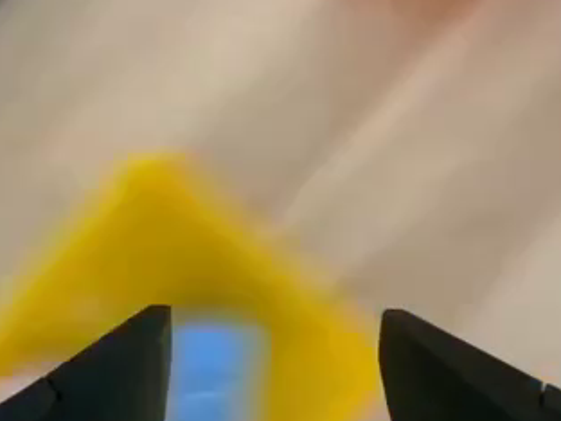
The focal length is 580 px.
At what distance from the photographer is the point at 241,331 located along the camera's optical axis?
0.629 feet

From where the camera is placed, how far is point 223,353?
0.620ft

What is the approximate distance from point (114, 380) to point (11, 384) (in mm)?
181

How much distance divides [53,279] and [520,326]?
0.208 metres

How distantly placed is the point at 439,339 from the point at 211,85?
176 mm

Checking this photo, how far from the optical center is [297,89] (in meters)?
0.252

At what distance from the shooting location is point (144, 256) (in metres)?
0.236

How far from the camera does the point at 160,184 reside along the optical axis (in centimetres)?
23.9

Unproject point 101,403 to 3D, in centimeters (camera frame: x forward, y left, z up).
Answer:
(6.6, 2.1, -2.3)

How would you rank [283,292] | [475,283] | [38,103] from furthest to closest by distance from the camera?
[475,283] > [283,292] > [38,103]

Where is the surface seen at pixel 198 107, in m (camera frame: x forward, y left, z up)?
(0.242, 0.035, 0.043)

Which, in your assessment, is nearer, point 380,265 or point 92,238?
point 92,238

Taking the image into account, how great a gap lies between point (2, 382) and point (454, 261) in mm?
199

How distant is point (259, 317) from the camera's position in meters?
0.245

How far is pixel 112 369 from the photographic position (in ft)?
0.245

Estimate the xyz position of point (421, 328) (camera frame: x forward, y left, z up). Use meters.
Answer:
(0.097, -0.023, -0.019)

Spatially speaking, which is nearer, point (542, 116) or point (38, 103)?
point (38, 103)

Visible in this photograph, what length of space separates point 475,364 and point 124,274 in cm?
17.7

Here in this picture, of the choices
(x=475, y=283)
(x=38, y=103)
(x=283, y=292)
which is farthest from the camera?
(x=475, y=283)

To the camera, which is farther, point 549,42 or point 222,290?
point 549,42

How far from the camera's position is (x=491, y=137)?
27.1 cm

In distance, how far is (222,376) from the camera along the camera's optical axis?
19.0 centimetres

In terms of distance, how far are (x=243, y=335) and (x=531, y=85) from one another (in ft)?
0.585
